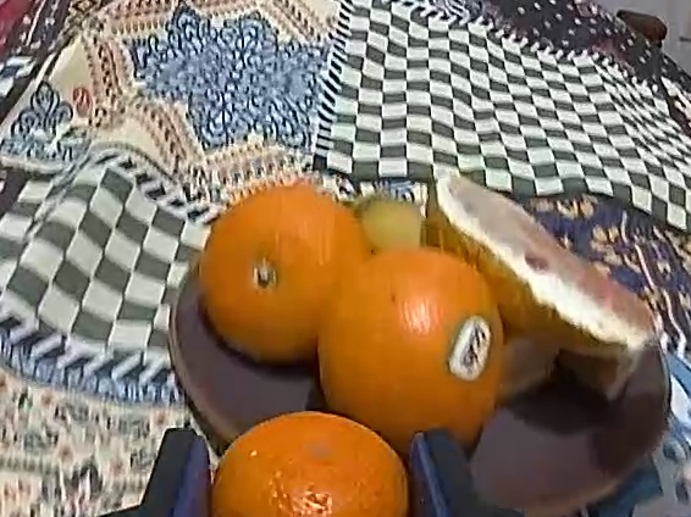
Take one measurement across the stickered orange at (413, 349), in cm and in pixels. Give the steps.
Real size ≈ 5.7 cm
Edges: (318, 349), (506, 349)
Size in pixels = 506 − 318 = 188 px
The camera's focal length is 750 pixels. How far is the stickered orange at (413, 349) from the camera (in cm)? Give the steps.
Distance = focal length × real size / size in pixels = 750 × 5.7 / 188 = 22.7 cm
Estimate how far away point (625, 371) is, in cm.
26.6
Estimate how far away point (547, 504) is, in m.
0.21
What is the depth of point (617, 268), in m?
0.36
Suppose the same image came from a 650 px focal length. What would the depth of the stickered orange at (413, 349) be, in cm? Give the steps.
Distance = focal length × real size / size in pixels = 650 × 5.7 / 188 = 19.7 cm
